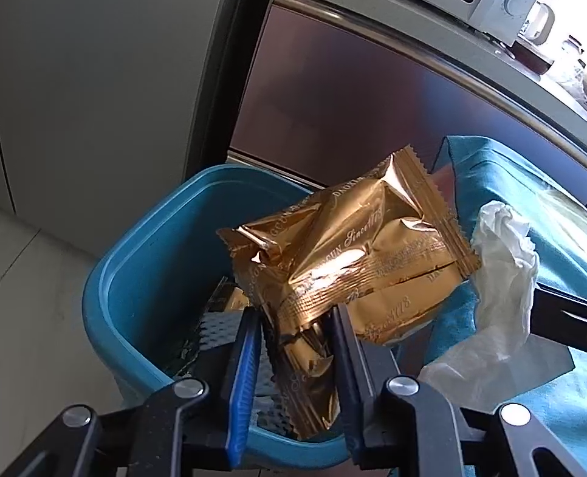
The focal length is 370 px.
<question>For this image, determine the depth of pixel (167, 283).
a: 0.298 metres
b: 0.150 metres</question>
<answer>a</answer>
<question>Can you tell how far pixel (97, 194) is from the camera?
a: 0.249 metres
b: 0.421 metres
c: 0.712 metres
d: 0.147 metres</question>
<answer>c</answer>
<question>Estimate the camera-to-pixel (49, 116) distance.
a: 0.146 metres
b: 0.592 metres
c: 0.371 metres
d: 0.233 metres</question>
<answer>b</answer>
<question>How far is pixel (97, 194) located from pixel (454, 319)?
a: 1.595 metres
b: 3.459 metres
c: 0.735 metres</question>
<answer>c</answer>
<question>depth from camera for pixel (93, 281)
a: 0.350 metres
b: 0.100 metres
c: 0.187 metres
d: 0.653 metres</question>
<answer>c</answer>
